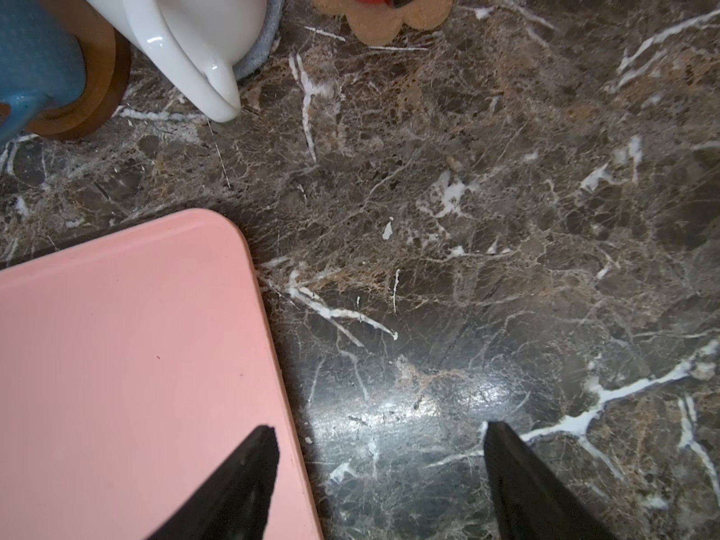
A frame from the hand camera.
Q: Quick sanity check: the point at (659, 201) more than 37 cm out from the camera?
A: no
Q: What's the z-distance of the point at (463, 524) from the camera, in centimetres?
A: 20.3 cm
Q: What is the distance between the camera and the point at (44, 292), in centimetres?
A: 24.6 cm
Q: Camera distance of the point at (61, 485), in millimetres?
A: 249 mm
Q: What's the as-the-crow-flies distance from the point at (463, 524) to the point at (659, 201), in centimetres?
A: 23.5 cm
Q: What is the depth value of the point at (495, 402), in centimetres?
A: 19.7 cm
